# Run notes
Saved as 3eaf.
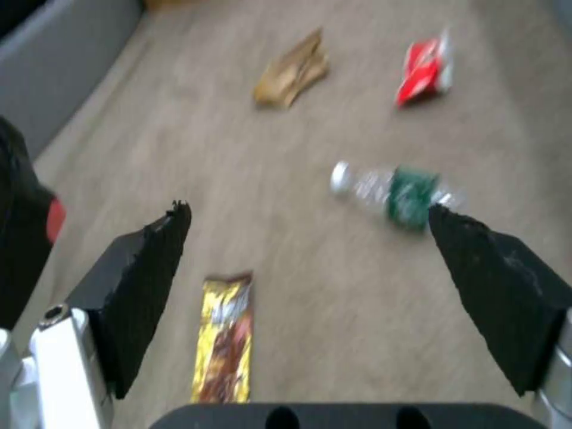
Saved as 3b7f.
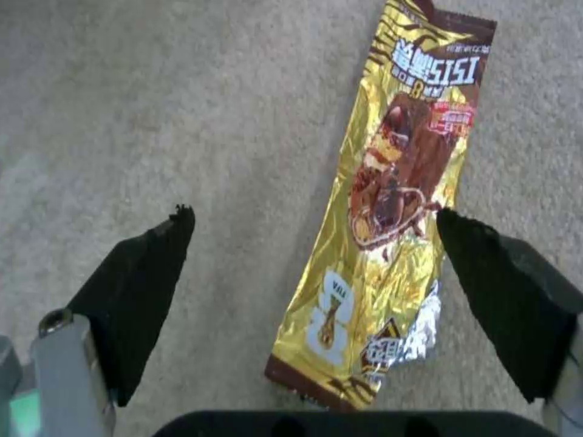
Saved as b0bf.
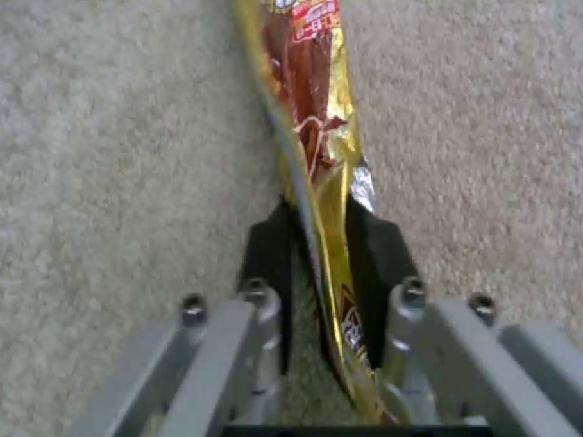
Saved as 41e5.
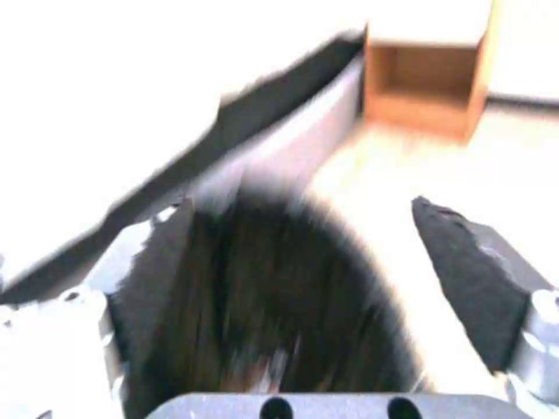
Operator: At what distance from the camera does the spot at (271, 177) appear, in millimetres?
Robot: approx. 852 mm
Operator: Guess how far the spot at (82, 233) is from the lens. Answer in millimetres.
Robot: approx. 522 mm
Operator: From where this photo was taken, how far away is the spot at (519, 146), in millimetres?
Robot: approx. 947 mm
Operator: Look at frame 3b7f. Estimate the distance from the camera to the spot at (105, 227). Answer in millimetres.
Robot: approx. 163 mm
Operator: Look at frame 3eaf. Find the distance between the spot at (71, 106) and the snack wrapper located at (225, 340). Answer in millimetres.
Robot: approx. 798 mm
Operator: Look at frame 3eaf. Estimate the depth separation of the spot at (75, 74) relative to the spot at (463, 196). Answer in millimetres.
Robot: approx. 427 mm
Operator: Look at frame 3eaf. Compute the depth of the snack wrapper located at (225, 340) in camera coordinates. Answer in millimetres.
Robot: approx. 380 mm
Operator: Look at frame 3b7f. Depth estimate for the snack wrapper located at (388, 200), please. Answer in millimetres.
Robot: approx. 158 mm
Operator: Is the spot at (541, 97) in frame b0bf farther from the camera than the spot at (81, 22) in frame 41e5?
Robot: nope
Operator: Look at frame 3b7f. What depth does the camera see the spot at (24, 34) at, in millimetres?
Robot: approx. 200 mm
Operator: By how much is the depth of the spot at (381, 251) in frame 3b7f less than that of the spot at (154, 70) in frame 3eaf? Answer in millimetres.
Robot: 704 mm
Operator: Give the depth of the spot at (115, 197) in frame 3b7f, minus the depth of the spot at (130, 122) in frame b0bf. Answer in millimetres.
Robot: 35 mm
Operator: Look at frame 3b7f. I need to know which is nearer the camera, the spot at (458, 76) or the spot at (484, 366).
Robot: the spot at (484, 366)
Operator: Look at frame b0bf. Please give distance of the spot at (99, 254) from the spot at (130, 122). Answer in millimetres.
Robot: approx. 45 mm
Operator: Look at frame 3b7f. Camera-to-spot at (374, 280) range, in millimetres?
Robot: approx. 144 mm
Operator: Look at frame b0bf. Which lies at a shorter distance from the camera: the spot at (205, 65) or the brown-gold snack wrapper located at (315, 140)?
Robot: the brown-gold snack wrapper located at (315, 140)
